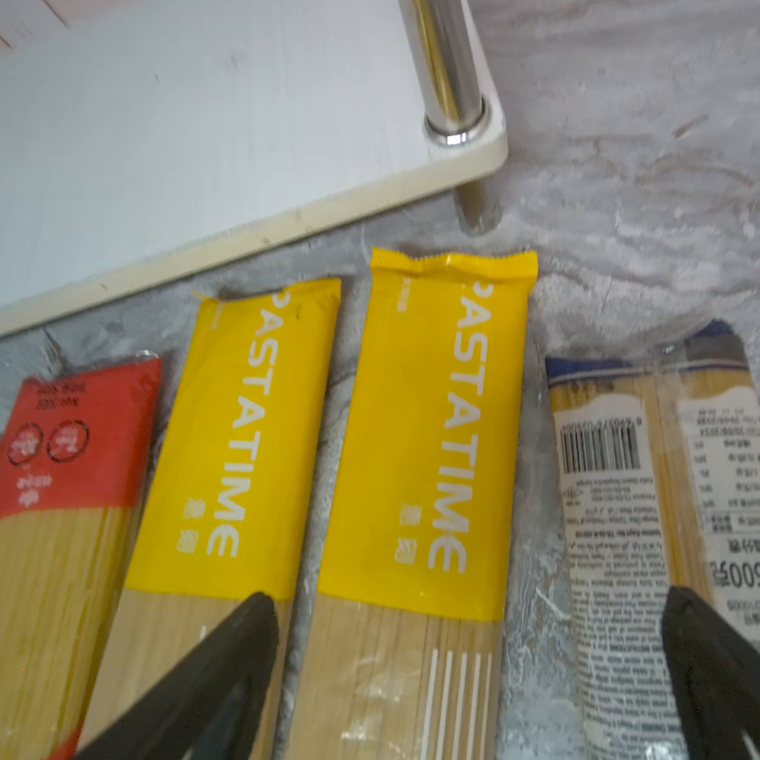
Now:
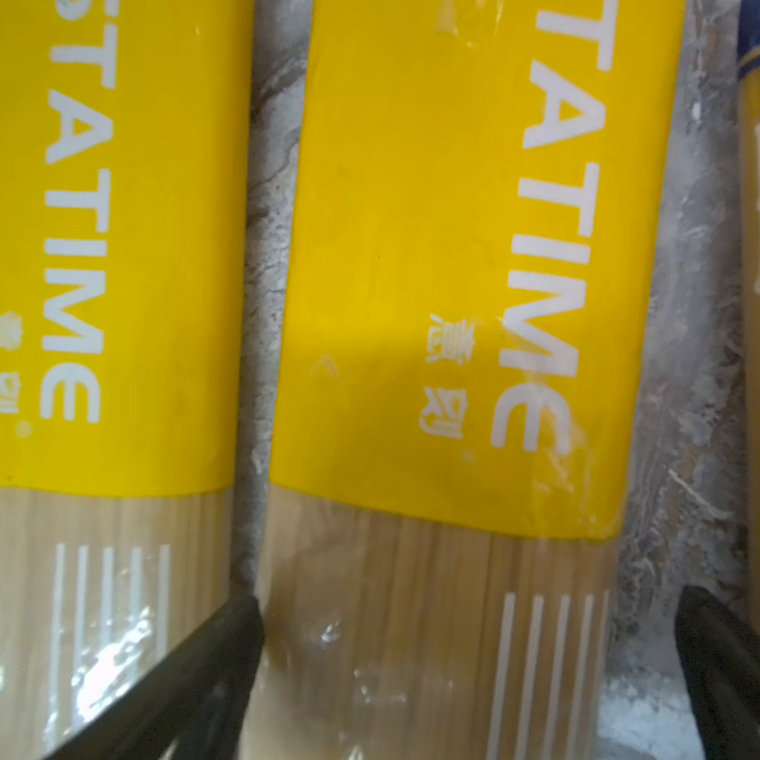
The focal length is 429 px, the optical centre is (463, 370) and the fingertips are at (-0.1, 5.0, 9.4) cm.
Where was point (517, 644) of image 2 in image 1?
[439, 682]
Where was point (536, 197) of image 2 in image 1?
[450, 449]
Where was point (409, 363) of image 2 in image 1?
[390, 526]
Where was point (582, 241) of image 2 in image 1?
[470, 468]
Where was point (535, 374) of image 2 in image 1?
[449, 531]
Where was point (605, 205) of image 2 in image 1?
[481, 452]
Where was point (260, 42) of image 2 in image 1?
[332, 360]
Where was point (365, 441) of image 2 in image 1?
[366, 566]
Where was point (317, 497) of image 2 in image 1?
[339, 597]
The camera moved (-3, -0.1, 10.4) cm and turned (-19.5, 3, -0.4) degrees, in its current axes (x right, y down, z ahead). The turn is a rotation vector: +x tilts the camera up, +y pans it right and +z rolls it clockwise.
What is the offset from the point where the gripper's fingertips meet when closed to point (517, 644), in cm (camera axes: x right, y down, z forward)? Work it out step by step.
Same point in image 1: (439, 682)
Lens distortion: small, but non-square pixels can throw off triangulation
Depth ≈ 8.7 cm
Right of the camera ≈ 1.1 cm
Down from the camera ≈ 5.2 cm
From the fingertips = (right, down, depth) - fingertips = (1.1, 5.2, 8.7) - (-0.1, 5.0, 9.4) = (1.2, 0.2, -0.7) cm
Between the fingers? yes
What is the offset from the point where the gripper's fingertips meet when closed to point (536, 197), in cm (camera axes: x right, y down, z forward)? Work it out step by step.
Same point in image 1: (450, 449)
Lens distortion: small
Corrected for the turn = (450, 449) rotated by (19.5, -3, 0.4) degrees = (427, 301)
Shift in x = 427 - 536 = -109 px
Pixels from centre = 427 - 463 = -36 px
Depth = (focal length × move right - pixels from centre × move ahead) / shift = (429 × (-3) - (-36) × 10.4) / (-109) = (-1287 - (-374.4)) / (-109) = -912.6 / (-109) = 8.4 cm
Right of the camera ≈ 1.4 cm
Down from the camera ≈ -3.2 cm
From the fingertips = (right, down, depth) - fingertips = (1.4, -3.2, 8.4) - (-0.1, 5.0, 9.4) = (1.5, -8.2, -1.0) cm
Between the fingers? no
